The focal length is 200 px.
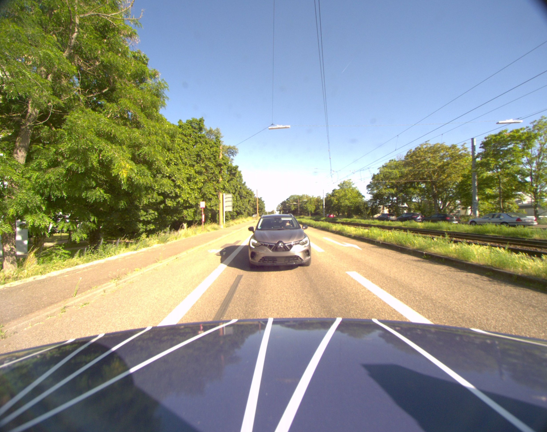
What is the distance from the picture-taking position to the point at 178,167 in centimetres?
1322

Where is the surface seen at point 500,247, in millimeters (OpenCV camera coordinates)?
(9513, 1337, 8606)

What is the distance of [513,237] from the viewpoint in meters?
11.0

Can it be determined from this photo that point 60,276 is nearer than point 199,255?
Yes

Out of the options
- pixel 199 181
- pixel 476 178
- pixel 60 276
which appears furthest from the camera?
pixel 476 178

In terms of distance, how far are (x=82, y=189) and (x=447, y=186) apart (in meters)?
48.0

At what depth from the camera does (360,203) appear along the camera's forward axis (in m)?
63.3

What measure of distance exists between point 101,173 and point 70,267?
3.52 metres

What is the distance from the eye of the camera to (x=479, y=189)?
29.5 m

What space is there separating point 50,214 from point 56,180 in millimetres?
1844

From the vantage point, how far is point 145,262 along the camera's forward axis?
296 inches

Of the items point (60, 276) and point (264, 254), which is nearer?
point (264, 254)

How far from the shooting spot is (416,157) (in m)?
33.4

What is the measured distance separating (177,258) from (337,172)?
2225cm

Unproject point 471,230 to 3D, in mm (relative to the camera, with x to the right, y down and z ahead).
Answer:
(13093, 975, 13535)

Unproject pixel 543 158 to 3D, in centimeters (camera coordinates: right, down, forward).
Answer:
(3111, -659, 2379)

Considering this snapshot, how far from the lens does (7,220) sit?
541cm

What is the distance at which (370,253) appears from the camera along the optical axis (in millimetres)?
8271

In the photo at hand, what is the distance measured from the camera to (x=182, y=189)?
11791 millimetres

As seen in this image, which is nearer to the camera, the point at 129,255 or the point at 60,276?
the point at 60,276

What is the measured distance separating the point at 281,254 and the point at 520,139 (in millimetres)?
33164

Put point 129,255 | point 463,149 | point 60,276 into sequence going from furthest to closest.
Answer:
point 463,149
point 129,255
point 60,276

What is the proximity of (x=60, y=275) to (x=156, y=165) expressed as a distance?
438 centimetres
